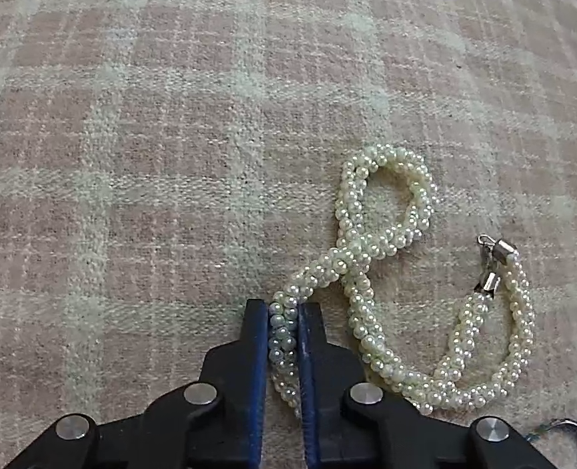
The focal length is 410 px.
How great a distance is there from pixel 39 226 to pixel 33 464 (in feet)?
0.257

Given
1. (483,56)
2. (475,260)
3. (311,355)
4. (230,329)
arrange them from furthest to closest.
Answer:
1. (483,56)
2. (475,260)
3. (230,329)
4. (311,355)

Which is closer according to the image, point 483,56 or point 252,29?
point 252,29

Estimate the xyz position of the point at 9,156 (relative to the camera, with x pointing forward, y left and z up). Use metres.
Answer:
(0.113, 0.093, 0.025)

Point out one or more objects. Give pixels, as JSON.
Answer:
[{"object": "thick twisted pearl necklace", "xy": [380, 245]}]

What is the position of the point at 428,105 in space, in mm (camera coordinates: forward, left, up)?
(150, -56, 50)

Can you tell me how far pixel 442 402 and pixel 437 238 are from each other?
0.056 m

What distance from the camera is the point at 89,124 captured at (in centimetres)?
12.1

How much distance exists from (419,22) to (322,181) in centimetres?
9.7

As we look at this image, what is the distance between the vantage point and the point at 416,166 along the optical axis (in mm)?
138

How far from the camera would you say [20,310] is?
0.338ft

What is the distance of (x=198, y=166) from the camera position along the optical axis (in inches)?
4.96

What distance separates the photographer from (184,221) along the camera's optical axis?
12.1cm

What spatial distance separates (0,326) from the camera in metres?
0.100

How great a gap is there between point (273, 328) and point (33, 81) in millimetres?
120

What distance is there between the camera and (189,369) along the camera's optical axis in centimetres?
11.1

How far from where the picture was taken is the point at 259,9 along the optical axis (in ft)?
0.483
